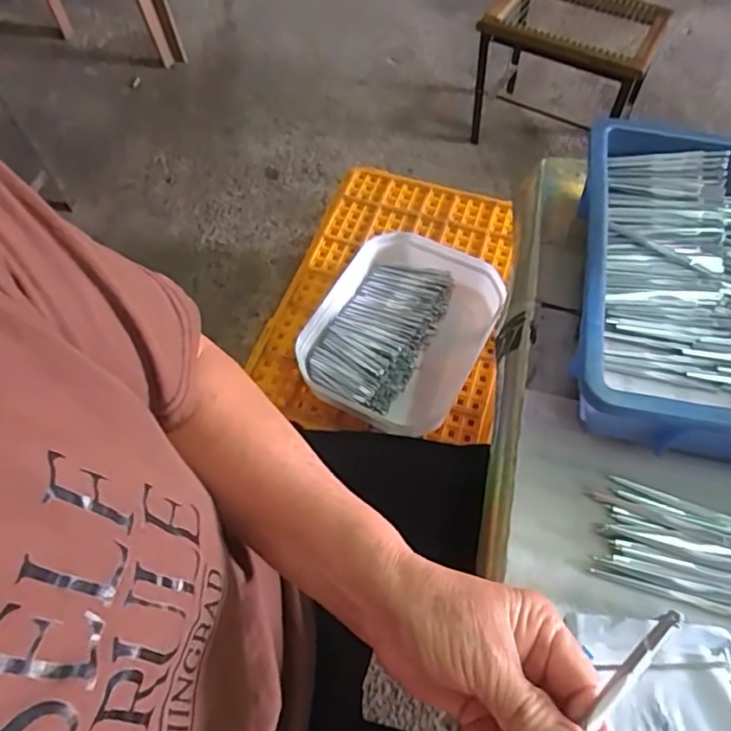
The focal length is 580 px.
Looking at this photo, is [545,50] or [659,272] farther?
[545,50]

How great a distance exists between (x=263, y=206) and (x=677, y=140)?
43.07 inches

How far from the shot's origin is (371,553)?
291mm

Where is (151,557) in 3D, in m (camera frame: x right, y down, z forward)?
(-0.085, 0.076, 0.246)

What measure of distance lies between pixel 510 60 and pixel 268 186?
775mm

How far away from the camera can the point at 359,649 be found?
48.7cm

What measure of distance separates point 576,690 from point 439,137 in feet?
4.897

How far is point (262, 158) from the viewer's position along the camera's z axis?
1.579 metres

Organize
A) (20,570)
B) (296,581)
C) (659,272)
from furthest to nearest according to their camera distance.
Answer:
(659,272) > (296,581) > (20,570)

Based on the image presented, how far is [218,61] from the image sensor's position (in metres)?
1.900

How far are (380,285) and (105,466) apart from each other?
65.3 cm

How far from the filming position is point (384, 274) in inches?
33.98

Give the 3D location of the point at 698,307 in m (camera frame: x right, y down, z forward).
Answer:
(0.273, -0.048, 0.457)

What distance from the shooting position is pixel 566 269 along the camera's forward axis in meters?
0.536

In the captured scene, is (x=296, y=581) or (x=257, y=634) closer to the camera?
(x=296, y=581)

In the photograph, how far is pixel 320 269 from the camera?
0.929 metres

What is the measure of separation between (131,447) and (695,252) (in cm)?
45.2

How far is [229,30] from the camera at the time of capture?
2002 mm

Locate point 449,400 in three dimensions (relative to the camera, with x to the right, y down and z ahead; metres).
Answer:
(0.117, 0.046, 0.795)

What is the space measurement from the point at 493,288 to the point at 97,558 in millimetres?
688

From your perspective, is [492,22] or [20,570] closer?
[20,570]

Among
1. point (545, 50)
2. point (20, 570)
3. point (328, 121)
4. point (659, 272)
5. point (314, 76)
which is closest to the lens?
point (20, 570)

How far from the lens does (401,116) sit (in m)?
1.639
